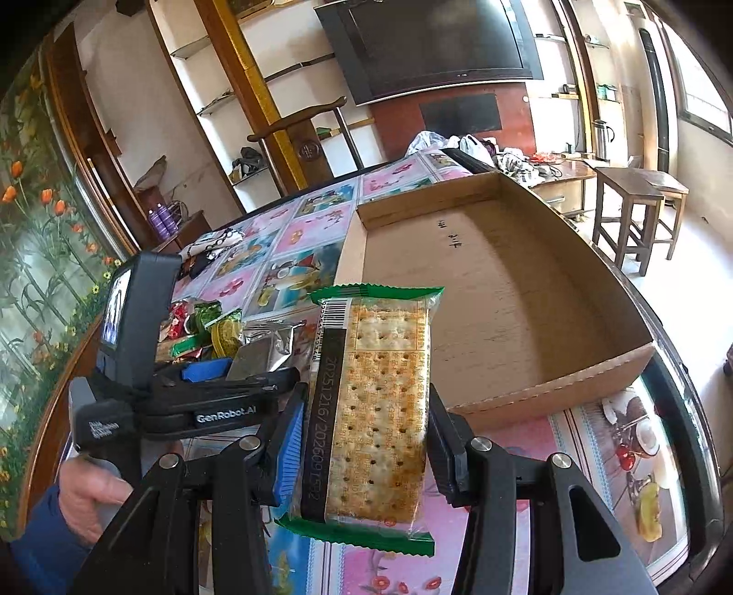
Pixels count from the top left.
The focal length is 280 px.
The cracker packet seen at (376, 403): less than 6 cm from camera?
No
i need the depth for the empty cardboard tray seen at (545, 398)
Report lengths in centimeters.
The empty cardboard tray seen at (545, 398) sits about 11.4 cm away.
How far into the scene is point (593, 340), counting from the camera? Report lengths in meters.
0.146 m.
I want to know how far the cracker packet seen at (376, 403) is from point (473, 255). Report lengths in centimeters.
About 20.6 cm apart.
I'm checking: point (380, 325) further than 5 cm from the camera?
Yes
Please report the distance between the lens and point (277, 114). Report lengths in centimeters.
124.0 cm from the camera.
